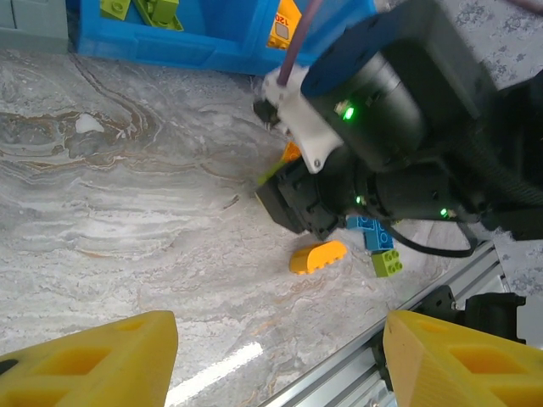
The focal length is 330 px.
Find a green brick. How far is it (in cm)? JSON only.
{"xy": [387, 264], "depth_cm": 43.7}
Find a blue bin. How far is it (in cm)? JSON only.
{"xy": [225, 36], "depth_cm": 34.7}
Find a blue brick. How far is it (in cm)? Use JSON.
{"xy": [377, 241], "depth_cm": 43.2}
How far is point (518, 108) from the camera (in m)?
0.167
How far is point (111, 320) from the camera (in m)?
0.263
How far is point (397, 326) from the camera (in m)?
0.082
